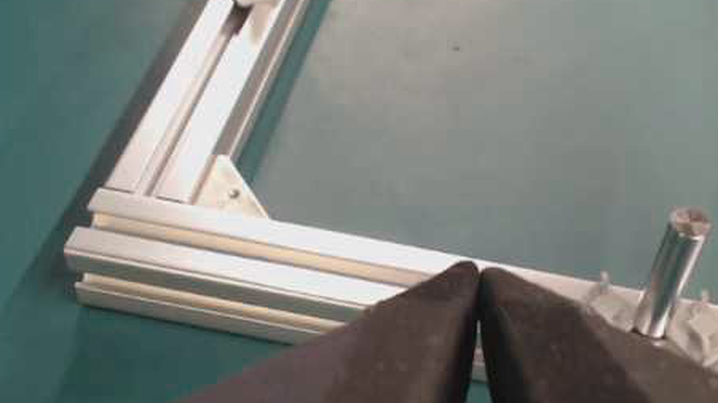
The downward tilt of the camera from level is 48 deg.
